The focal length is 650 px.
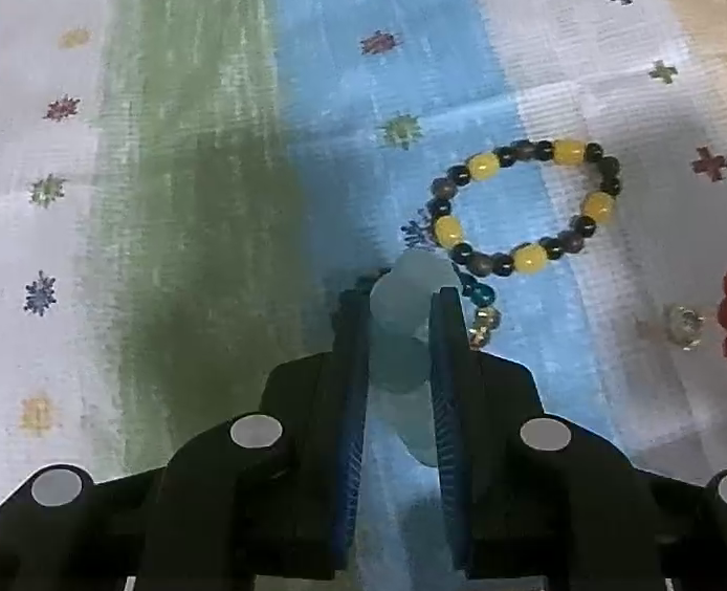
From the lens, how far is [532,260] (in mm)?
268

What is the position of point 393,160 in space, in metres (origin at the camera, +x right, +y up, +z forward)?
(0.014, 0.064, 0.301)

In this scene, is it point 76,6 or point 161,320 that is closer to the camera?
point 161,320

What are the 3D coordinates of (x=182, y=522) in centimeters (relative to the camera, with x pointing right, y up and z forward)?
(-2.0, -2.7, 6.9)

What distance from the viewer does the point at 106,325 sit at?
0.280m

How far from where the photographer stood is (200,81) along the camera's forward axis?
331 millimetres

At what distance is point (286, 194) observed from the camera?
30.1 centimetres

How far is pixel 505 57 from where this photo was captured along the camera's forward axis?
12.36 inches

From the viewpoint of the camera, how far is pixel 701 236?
0.265 m

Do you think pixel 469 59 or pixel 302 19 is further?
pixel 302 19

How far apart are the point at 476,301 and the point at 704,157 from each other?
0.444 feet

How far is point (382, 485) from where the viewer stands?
24.7cm

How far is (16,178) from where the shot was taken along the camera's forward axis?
1.037 feet

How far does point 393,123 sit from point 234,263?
0.104m

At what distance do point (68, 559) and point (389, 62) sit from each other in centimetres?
30.3

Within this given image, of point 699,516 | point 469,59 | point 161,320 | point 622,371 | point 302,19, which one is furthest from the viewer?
point 302,19

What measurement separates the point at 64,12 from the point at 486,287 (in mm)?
324

